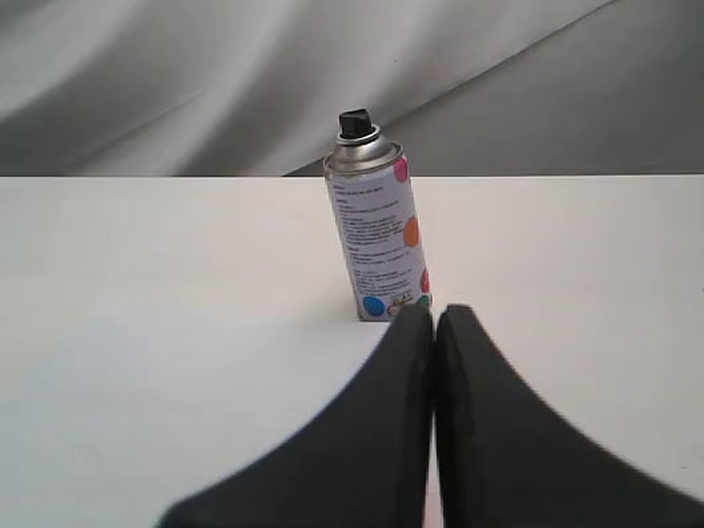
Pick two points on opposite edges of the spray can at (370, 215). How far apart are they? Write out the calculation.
Actual span ≈ 5.8 cm
Edges: (335, 222), (414, 208)
Apparent span = sqrt((414 - 335)^2 + (222 - 208)^2) = 80 px
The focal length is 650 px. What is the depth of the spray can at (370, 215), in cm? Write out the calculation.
Distance = focal length * actual span / apparent span = 650 * 5.8 / 80 = 47.1 cm
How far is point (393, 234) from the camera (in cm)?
47.1
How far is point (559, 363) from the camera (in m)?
0.437
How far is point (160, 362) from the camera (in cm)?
50.7
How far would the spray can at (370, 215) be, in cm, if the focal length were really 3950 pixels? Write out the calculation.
Distance = focal length * actual span / apparent span = 3950 * 5.8 / 80 = 286.4 cm
